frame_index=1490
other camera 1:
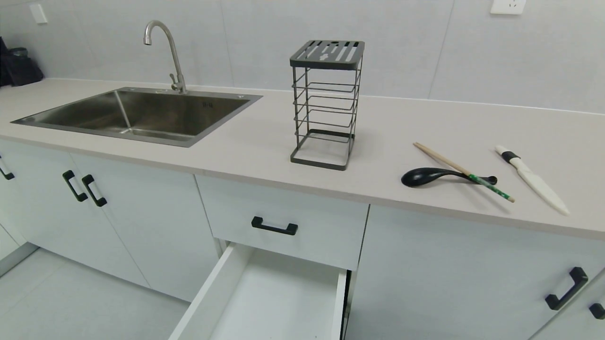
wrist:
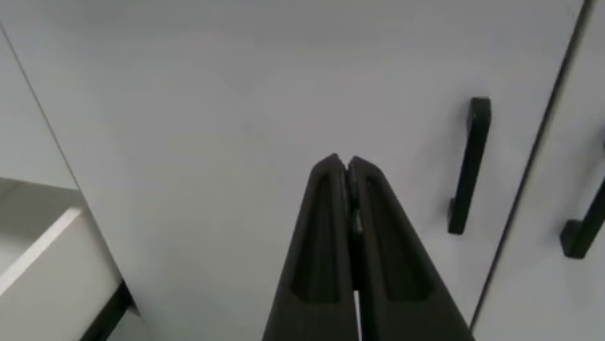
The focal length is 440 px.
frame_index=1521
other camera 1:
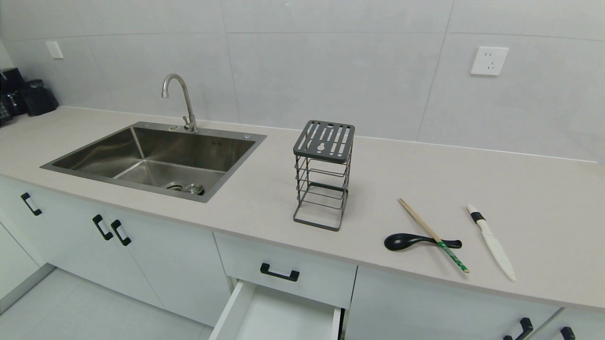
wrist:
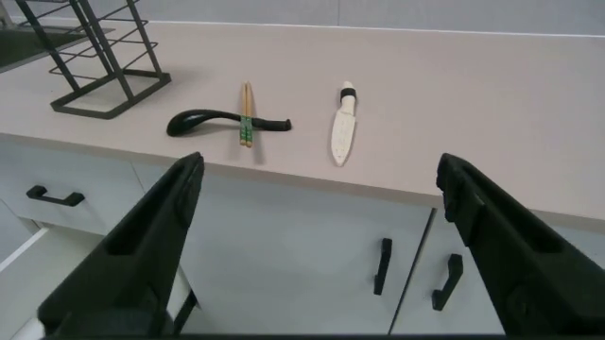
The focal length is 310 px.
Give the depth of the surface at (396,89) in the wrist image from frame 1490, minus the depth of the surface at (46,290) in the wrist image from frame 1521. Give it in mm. -389 mm
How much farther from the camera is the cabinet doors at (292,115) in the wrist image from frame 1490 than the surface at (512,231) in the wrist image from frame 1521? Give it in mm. 236 mm
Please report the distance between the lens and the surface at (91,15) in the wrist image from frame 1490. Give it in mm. 306 mm
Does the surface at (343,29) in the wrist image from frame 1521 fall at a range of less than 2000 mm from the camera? yes
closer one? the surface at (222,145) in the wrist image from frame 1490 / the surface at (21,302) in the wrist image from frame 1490 the surface at (222,145) in the wrist image from frame 1490
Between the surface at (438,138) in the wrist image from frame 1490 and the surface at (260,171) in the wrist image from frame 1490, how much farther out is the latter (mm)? 60 mm
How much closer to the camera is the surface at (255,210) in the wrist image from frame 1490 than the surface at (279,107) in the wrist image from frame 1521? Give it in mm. 82 mm
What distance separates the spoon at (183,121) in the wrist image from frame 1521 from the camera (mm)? 402 mm
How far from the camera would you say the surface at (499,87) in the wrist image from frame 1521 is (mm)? 503 mm
